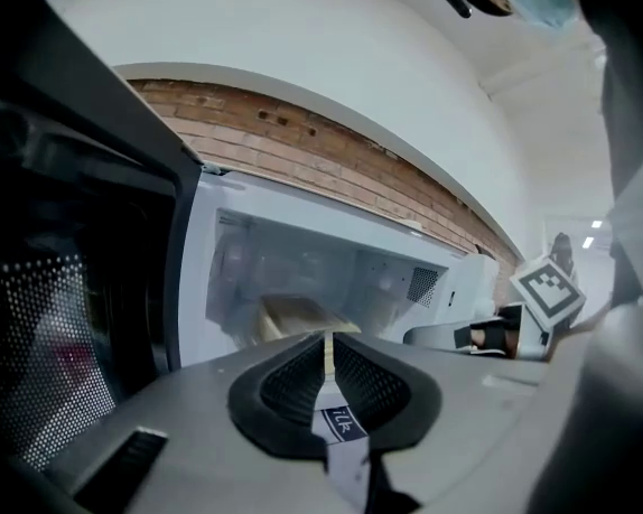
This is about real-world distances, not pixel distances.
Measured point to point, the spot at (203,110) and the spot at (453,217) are 54 inches apart.
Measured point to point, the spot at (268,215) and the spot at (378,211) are 26 inches apart.
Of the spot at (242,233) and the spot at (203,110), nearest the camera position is the spot at (242,233).
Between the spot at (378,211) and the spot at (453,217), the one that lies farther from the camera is the spot at (453,217).
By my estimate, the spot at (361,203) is 26 inches from the camera.
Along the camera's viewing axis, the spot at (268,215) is 5 inches out.
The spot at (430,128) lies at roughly 22 inches from the camera.
